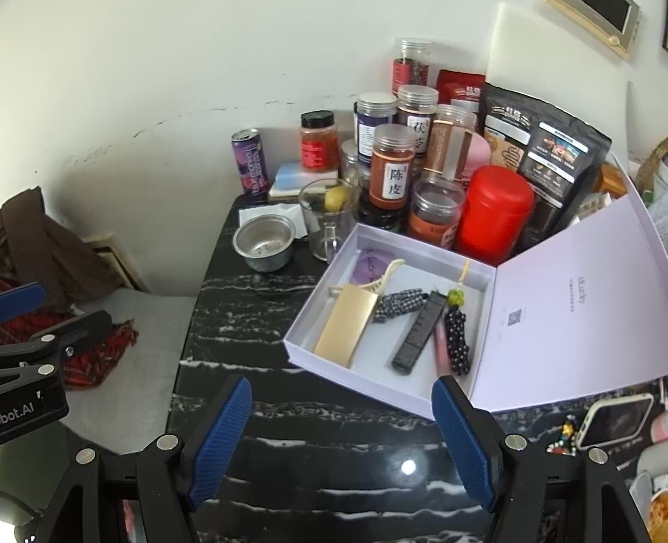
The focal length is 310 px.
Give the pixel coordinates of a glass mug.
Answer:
(328, 217)

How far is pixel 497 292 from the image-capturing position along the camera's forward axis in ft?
1.19

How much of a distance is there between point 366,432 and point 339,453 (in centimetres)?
4.0

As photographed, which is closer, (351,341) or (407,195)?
(351,341)

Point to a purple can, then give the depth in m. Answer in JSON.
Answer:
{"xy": [248, 164], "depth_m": 0.549}

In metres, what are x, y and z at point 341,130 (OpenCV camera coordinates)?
(0.012, -0.269, 0.544)

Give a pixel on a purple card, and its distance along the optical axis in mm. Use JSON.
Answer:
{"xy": [374, 259], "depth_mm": 467}

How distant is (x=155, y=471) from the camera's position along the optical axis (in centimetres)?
5.9

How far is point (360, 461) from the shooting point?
299mm

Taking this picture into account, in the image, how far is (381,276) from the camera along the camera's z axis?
44.7cm

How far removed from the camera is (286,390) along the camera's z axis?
36.1 cm

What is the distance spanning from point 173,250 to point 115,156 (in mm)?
326

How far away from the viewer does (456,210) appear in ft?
1.36

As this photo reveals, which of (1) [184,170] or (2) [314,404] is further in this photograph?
(1) [184,170]

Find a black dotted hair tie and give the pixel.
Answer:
[456,340]

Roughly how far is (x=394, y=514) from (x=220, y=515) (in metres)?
0.20

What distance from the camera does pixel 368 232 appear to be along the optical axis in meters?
0.47

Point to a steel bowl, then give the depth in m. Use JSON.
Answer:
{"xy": [266, 242], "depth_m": 0.520}

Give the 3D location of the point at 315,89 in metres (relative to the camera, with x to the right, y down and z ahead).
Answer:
(-0.034, -0.325, 0.484)

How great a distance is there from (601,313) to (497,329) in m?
0.14

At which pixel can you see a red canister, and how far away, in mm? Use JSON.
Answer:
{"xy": [494, 214], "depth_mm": 388}

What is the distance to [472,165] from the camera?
1.403 feet

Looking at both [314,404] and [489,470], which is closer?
[489,470]
